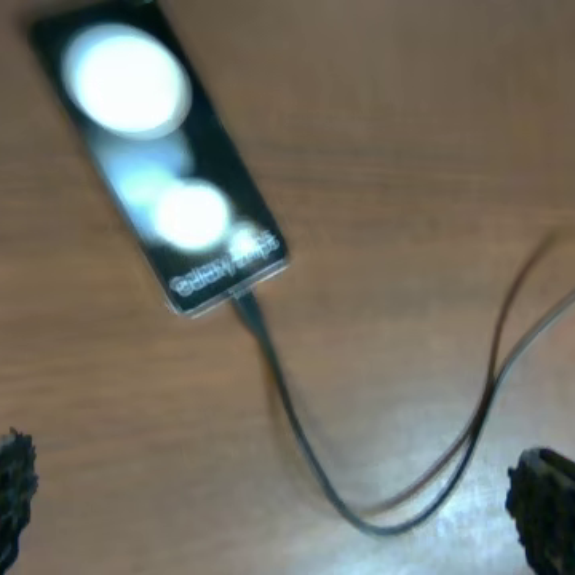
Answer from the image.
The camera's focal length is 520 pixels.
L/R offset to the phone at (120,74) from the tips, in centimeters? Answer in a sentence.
Compared with the fingertips, the phone at (120,74) sits off to the side by 8.2 centimeters to the left.
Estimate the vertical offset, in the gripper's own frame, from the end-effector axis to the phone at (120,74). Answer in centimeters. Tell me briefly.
Go 5.5 centimeters up.
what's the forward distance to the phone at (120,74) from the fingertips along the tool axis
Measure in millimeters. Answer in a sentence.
Along where the gripper points, the separation between its tips and the phone at (120,74) is 210 millimeters.
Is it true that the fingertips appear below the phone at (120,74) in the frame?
Yes.
